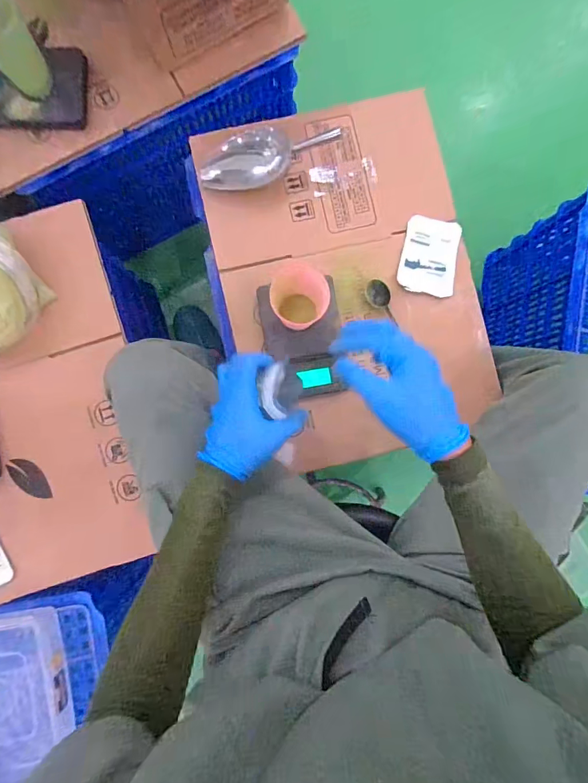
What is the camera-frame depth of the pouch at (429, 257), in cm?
69.1
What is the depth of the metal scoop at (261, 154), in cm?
66.1
